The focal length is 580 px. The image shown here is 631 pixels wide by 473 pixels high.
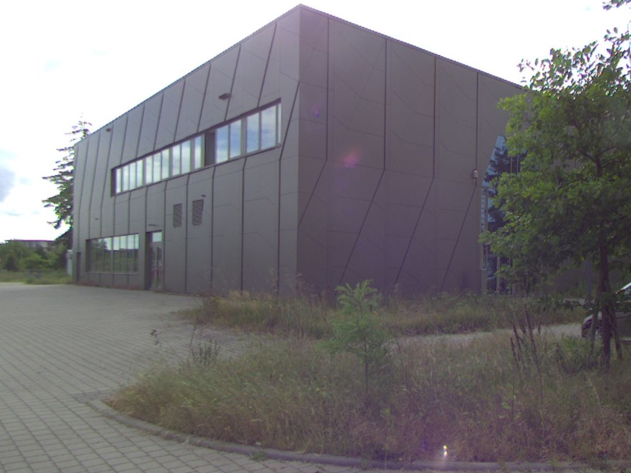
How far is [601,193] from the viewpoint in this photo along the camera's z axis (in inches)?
295

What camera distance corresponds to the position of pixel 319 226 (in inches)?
806

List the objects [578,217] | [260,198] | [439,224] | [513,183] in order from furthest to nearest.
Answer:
[439,224]
[260,198]
[513,183]
[578,217]

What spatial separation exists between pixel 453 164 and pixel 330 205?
688cm

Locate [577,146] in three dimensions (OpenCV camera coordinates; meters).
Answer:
(3.68, -1.23, 7.99)

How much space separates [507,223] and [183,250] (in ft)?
66.6

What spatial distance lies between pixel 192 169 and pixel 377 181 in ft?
32.2

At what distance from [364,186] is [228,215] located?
596 centimetres

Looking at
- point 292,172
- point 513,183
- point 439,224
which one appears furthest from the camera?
point 439,224

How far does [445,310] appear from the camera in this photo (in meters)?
14.8

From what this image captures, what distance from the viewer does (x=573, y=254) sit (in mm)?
8381

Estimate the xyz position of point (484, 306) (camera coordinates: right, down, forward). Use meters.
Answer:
(4.39, 1.74, 14.76)

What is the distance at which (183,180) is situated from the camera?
91.5ft

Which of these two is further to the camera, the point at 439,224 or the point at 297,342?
the point at 439,224

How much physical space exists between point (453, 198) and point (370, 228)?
4.83 meters

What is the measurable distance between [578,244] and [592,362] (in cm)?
170

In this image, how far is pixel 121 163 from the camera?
3607cm

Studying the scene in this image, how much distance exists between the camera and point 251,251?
2250 cm

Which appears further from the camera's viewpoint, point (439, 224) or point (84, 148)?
point (84, 148)

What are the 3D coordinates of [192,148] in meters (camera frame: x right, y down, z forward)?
(-5.60, -3.87, 27.71)

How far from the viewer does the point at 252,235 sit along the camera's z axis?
22.6 meters

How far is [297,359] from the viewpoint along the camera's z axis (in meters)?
6.17

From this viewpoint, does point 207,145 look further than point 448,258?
Yes
